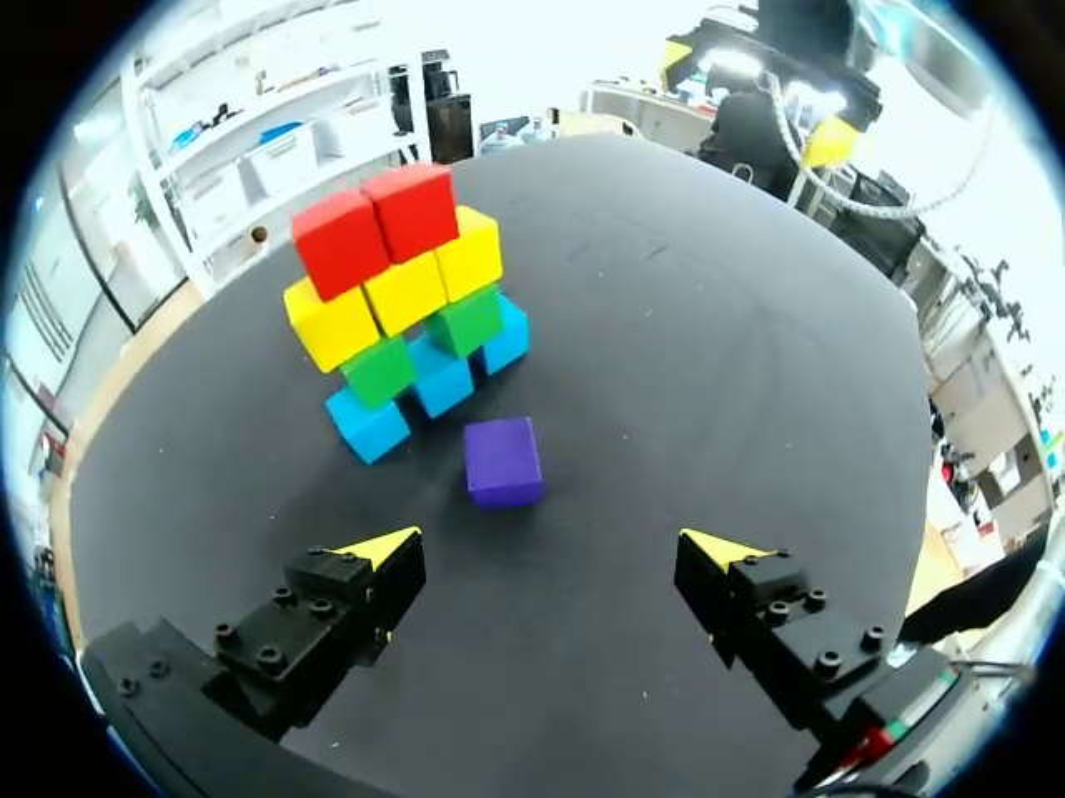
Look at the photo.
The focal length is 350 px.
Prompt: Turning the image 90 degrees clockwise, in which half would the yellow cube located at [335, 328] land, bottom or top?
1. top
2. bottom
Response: 1. top

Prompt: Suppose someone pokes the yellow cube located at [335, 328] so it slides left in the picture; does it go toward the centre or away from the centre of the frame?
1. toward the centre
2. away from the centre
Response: 2. away from the centre

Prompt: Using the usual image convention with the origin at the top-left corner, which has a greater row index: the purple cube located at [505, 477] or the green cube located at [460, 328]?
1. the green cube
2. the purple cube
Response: 2. the purple cube

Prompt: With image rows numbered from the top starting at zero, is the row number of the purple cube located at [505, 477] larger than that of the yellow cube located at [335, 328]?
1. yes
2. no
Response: 1. yes

